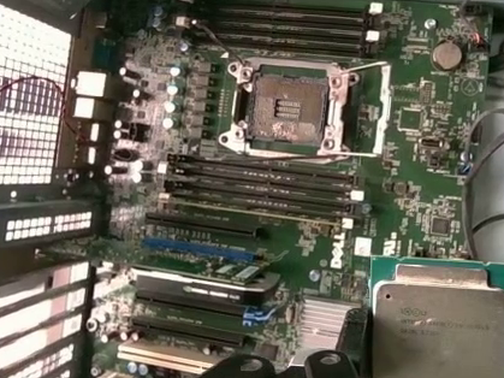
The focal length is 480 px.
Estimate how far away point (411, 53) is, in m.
0.363
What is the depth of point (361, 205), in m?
0.357
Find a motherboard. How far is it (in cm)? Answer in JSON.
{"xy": [407, 105], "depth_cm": 36.1}
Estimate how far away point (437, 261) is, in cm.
15.8
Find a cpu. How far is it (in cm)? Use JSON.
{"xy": [442, 338], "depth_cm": 14.1}
